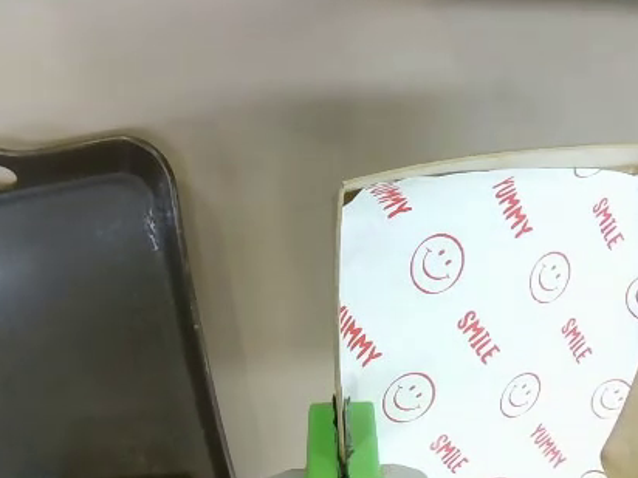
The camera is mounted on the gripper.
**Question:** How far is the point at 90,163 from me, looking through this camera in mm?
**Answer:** 299 millimetres

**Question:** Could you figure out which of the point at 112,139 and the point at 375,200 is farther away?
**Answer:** the point at 112,139

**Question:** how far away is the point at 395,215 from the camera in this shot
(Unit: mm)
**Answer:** 138 millimetres

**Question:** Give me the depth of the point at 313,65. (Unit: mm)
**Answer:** 311 millimetres

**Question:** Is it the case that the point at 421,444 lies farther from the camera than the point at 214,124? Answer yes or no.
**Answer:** no

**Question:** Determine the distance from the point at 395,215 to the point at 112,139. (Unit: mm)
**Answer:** 203 millimetres

